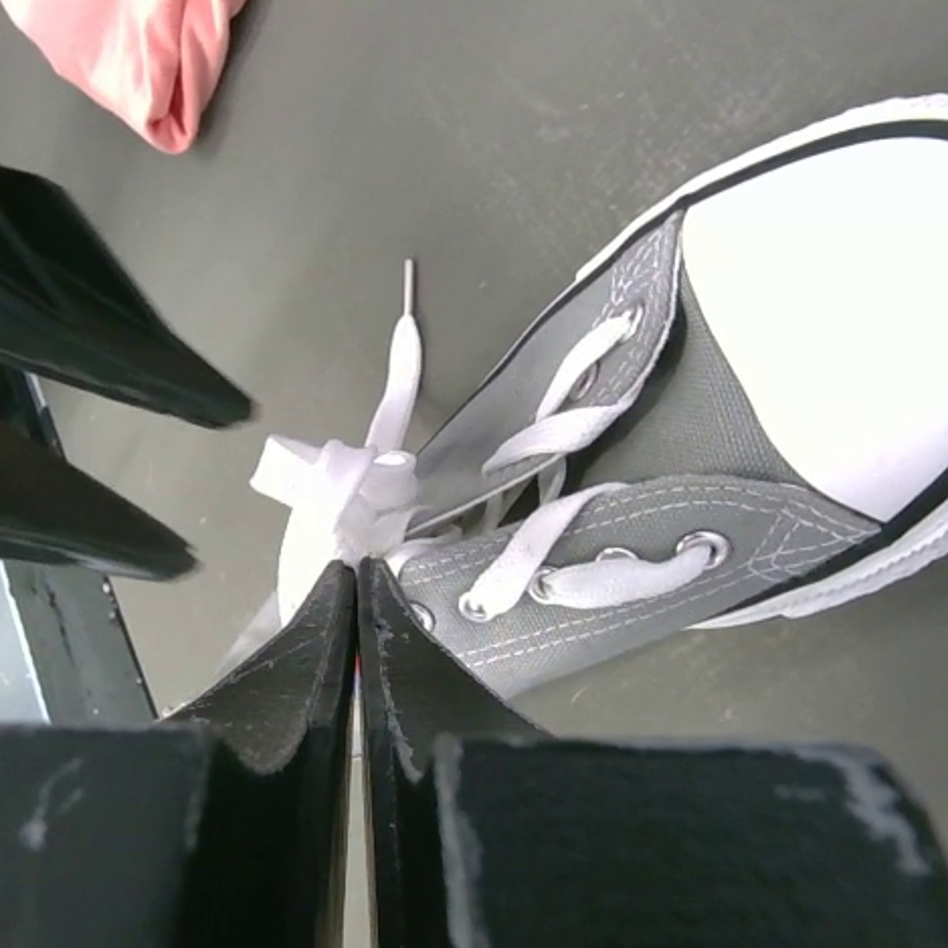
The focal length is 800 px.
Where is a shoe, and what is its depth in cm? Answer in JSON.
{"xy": [763, 413], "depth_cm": 14.0}
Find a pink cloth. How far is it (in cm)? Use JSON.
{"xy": [142, 43], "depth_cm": 32.0}
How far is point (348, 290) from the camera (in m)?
0.284
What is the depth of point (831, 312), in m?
0.133
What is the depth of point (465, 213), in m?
0.244
